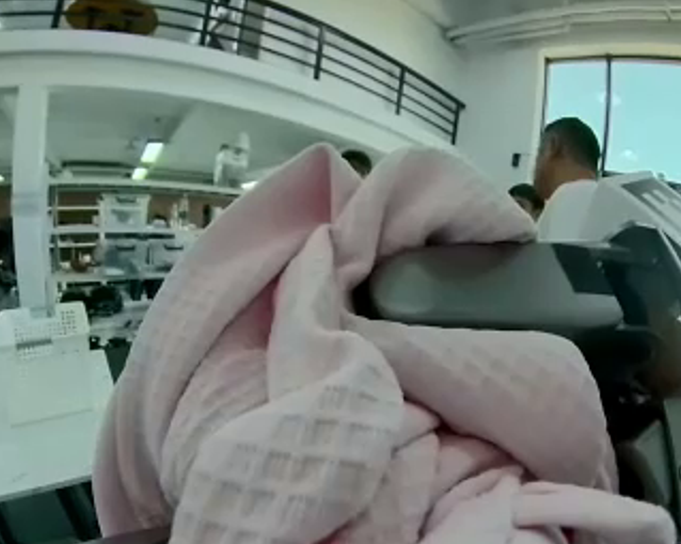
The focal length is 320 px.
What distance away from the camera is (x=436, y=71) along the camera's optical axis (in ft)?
16.091

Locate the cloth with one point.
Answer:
(327, 455)

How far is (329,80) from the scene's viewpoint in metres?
3.820

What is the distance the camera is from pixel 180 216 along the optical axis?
2909 mm

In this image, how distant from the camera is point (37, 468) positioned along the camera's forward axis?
0.387 m

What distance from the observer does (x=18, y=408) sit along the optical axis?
0.484 meters

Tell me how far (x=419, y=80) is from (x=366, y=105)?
144.4 centimetres

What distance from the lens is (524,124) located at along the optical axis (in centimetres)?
457.3

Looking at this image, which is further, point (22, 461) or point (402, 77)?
point (402, 77)

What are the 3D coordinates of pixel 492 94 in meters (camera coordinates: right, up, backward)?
(2.369, 2.865, -4.919)

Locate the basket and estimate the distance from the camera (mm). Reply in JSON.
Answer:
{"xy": [43, 353], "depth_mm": 527}

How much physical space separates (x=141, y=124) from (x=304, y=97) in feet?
7.640

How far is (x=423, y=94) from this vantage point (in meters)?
4.825

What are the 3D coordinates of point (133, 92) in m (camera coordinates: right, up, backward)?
(-1.714, 1.673, -2.469)

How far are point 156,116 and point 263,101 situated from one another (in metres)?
1.688

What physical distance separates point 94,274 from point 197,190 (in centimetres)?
124.9

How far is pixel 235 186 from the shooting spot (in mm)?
3287

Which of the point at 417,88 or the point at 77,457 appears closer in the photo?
the point at 77,457

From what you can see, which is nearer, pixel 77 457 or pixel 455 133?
pixel 77 457
